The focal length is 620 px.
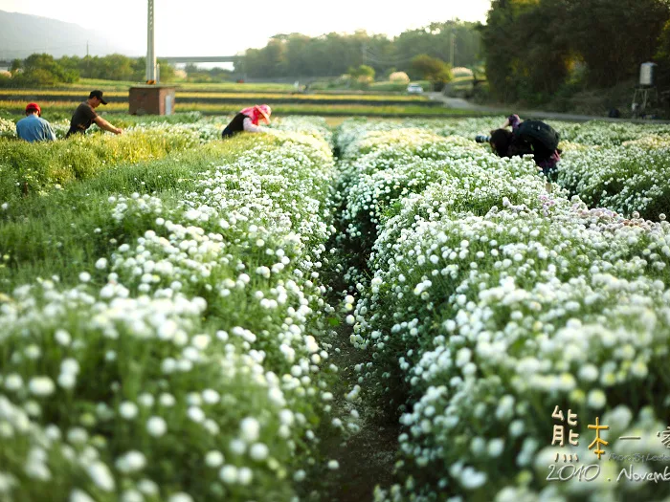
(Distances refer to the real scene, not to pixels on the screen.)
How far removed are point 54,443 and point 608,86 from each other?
4040cm

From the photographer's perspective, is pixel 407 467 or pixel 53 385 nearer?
pixel 53 385

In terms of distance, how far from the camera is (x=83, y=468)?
2.31 meters

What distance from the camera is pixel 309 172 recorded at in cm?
1021

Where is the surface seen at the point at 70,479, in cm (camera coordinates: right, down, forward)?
(-97, 84, 229)

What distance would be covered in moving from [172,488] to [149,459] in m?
0.15

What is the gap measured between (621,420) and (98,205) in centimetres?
473

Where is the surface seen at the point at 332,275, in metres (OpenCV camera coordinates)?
(-0.03, 0.32, 8.06)

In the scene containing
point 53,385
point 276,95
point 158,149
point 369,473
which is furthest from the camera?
point 276,95

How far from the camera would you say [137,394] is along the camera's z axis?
2677 mm

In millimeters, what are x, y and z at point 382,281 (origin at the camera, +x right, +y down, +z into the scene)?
(450, 291, 5922)

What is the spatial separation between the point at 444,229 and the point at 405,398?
163 cm

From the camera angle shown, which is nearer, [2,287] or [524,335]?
[524,335]

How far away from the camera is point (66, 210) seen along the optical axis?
5.81 meters

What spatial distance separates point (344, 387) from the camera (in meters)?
5.68

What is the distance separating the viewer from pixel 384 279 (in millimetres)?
6453

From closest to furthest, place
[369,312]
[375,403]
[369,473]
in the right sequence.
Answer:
[369,473], [375,403], [369,312]

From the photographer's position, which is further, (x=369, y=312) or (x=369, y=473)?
(x=369, y=312)

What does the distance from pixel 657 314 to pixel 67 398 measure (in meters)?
3.06

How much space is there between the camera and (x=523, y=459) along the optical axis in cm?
254

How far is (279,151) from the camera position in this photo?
36.0 ft

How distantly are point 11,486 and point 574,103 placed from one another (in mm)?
40315

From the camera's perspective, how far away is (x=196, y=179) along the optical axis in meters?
7.64
